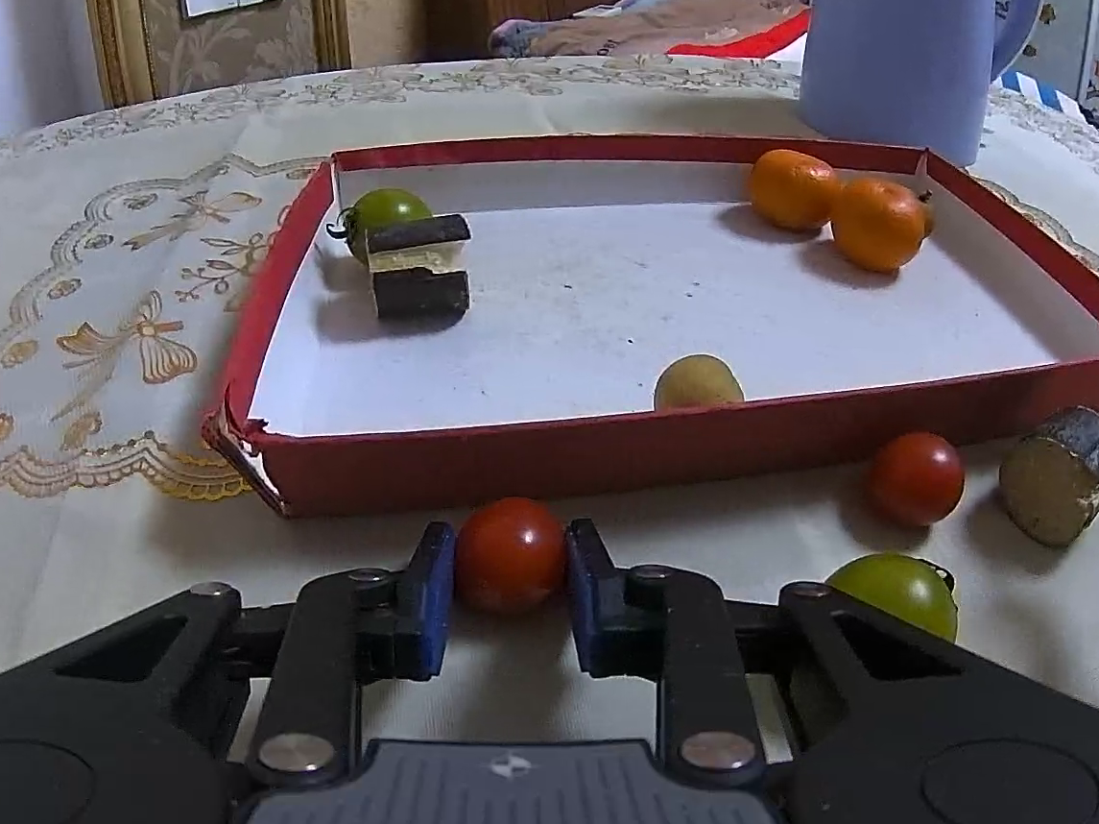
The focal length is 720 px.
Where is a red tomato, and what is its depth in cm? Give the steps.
Location: (513, 551)
Opposite edges: (510, 497), (510, 615)
Apparent size = 615 - 497 = 118 px
Real size ≈ 2.5 cm
Depth = focal length · real size / apparent size = 720 · 2.5 / 118 = 15.3 cm
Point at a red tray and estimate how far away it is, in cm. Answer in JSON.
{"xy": [609, 445], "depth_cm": 17.1}
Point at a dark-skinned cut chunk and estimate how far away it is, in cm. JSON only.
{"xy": [1056, 476], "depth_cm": 15.5}
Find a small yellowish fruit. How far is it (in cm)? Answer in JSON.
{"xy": [698, 383], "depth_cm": 18.9}
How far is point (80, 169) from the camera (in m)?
0.440
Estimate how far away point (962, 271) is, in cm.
29.4
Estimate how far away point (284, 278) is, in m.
0.239
